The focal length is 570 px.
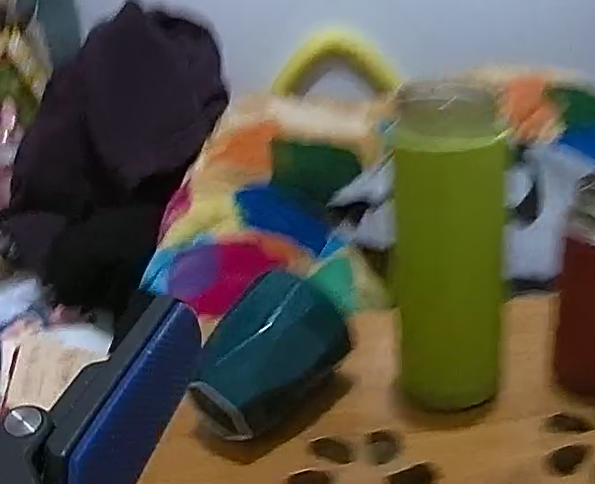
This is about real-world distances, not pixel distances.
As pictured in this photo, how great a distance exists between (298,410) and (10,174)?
911 millimetres

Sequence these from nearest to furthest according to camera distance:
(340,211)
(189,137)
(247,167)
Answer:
(340,211) → (247,167) → (189,137)

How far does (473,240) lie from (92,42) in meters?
0.861

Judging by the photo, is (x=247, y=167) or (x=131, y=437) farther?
(x=247, y=167)

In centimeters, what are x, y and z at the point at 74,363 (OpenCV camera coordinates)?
(-28.8, 16.0, 67.2)

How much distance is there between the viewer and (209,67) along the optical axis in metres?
1.038

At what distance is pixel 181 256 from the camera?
26.22 inches

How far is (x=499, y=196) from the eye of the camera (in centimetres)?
26.1

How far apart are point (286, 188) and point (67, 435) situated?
2.482ft

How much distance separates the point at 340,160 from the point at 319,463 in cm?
64.1

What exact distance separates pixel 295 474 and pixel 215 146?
0.659m

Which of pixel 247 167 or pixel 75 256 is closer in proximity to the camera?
pixel 75 256

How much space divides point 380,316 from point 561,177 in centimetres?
34.4

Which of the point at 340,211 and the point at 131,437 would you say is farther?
the point at 340,211

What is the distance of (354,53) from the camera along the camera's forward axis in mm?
1712

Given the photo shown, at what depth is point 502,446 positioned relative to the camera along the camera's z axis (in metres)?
0.280

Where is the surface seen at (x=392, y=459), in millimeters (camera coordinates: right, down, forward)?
(45, 119, 287)

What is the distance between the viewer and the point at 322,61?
1.743 meters

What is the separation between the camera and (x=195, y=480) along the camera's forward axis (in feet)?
0.947

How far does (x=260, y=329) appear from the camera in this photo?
1.001ft

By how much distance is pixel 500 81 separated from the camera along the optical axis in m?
1.009

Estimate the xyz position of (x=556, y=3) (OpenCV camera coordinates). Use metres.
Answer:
(0.835, -0.777, 1.584)

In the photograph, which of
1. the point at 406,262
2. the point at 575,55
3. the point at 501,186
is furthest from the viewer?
the point at 575,55
